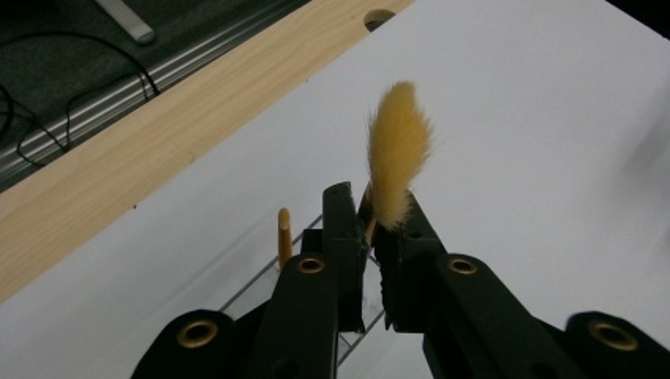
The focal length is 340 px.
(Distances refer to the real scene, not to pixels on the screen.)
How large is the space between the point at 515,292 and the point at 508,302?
262 mm

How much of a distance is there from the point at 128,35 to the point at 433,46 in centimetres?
115.9

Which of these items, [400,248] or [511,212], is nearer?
[400,248]

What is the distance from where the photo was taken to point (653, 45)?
42.8 centimetres

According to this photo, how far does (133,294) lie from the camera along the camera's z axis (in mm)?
254

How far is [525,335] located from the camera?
5.4cm

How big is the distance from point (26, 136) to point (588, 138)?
1.31 metres

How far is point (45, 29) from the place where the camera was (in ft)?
3.68

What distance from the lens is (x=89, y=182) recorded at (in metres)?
0.30

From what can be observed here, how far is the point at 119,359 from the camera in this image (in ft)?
0.78

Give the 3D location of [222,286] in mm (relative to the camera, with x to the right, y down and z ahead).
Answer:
(-86, 75, 263)

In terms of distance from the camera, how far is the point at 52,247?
0.28m

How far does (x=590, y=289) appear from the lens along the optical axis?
0.29 m

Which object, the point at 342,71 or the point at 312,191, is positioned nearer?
the point at 312,191

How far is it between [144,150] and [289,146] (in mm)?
139

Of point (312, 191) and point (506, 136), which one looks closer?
point (312, 191)

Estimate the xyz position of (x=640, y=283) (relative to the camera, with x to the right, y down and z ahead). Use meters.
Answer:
(0.271, 0.084, 0.299)

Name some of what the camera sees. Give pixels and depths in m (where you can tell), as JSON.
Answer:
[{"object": "slim tan stick", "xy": [283, 236], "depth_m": 0.161}, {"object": "brush", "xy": [397, 155]}]
